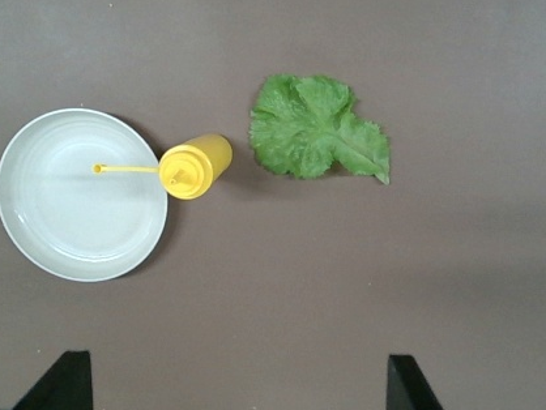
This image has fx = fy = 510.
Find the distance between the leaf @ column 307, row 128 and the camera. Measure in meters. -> 0.549 m.
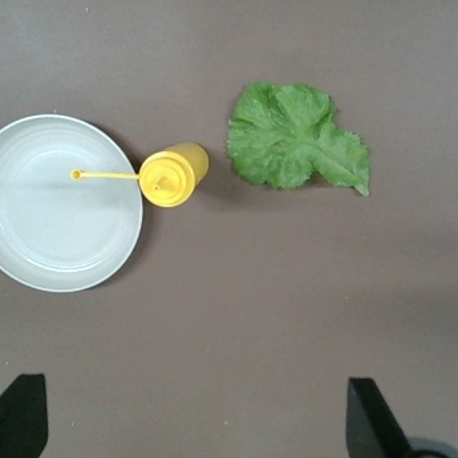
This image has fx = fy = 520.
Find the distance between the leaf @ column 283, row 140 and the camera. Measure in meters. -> 0.547 m.
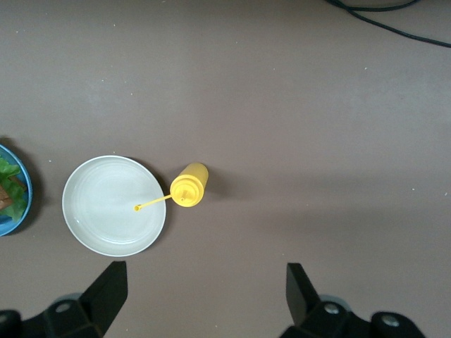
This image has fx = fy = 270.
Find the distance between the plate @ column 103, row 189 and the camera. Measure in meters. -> 0.526 m.
